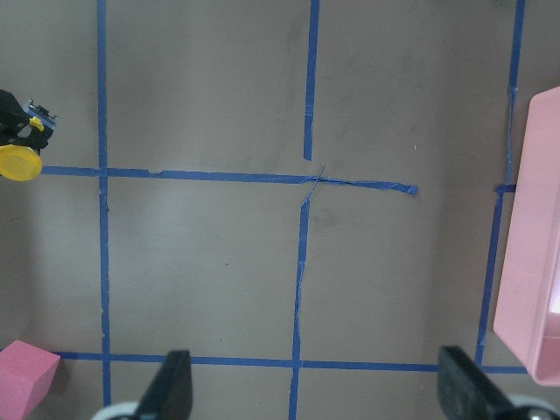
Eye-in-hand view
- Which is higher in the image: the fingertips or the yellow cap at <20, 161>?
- The yellow cap at <20, 161> is higher in the image.
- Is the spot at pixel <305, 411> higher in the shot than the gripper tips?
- No.
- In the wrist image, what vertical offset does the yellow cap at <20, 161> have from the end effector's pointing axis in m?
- Shift 0.081 meters up to line up.
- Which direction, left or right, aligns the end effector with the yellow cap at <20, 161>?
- My answer: left.
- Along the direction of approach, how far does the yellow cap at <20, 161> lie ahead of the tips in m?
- 0.198 meters ahead.
